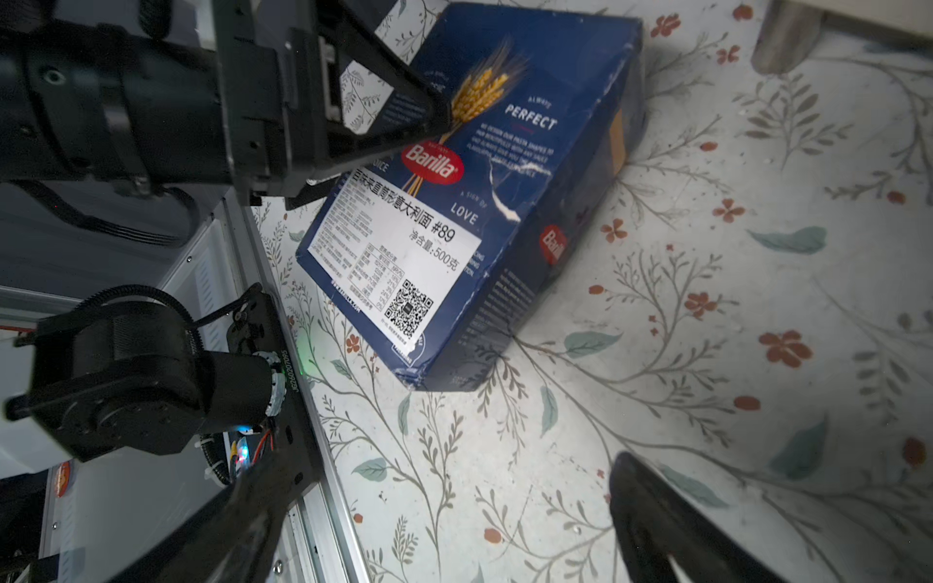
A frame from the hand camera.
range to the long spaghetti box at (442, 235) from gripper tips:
10.8 centimeters
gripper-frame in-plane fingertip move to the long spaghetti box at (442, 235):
0.2 centimeters left, then 3.1 centimeters up
